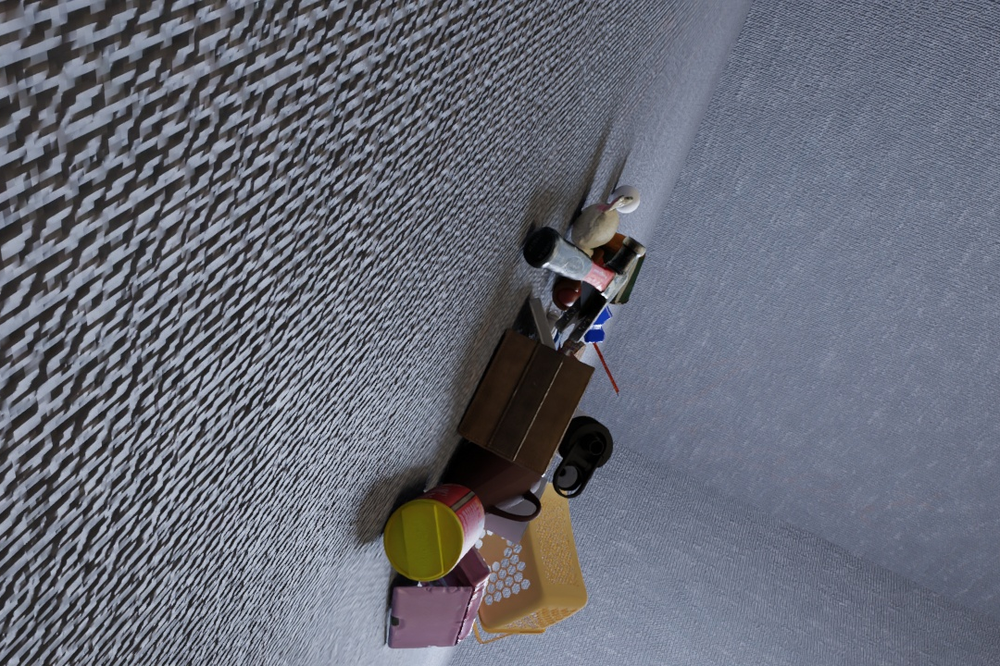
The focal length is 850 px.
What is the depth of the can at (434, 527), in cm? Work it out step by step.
Endpoints: (383, 531), (484, 531)
Real span ≈ 8.9 cm
Apparent span = 484 - 383 = 101 px
Distance = focal length * real span / apparent span = 850 * 8.9 / 101 = 74.9 cm
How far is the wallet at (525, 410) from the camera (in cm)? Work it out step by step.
Endpoints: (548, 346), (495, 455)
Real span ≈ 12.0 cm
Apparent span = sqrt((548 - 495)^2 + (455 - 346)^2) = 121 px
Distance = focal length * real span / apparent span = 850 * 12.0 / 121 = 84.3 cm
